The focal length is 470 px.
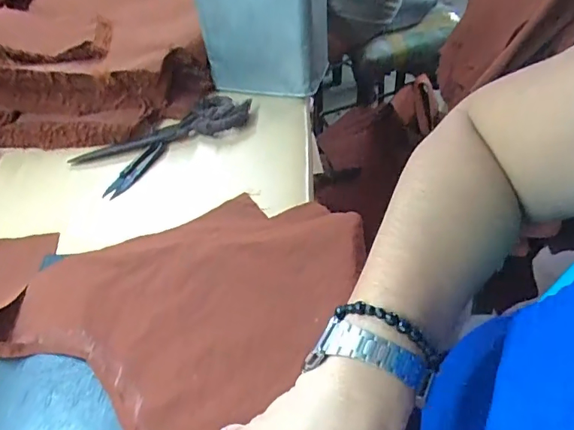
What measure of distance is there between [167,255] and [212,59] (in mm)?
319

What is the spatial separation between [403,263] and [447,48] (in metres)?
0.677

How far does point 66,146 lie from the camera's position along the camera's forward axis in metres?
0.601

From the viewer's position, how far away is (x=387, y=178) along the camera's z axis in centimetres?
86.5

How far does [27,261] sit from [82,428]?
7.85 inches

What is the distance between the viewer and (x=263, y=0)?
0.558 metres

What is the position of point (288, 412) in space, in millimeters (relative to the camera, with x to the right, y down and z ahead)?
(1, 105, 249)

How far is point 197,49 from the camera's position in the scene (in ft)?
2.079

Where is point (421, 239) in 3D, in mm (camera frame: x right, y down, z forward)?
(81, 15, 281)

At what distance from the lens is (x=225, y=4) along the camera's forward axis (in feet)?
1.887

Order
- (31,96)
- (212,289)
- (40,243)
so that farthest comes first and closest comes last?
(31,96) > (40,243) > (212,289)

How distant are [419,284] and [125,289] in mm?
260

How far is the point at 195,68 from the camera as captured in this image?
63.5cm

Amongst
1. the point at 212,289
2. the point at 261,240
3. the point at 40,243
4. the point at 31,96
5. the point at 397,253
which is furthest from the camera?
the point at 31,96

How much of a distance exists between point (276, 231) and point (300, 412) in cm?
22.9

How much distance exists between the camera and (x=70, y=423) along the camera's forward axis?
1.120ft

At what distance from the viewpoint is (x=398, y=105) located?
102.6 cm

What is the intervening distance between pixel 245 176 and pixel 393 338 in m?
0.392

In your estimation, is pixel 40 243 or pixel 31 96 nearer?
pixel 40 243

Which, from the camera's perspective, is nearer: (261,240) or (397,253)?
(397,253)

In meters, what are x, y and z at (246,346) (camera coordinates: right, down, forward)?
(-0.031, 0.100, 0.356)

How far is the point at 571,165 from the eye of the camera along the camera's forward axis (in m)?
0.268

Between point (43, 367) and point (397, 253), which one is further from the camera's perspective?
point (43, 367)
